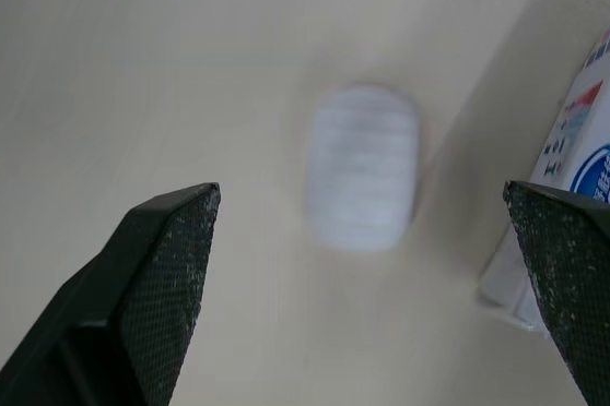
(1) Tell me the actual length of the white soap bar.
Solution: About 61 millimeters
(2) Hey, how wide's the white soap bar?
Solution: About 40 millimeters
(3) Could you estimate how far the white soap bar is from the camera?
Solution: About 153 millimeters
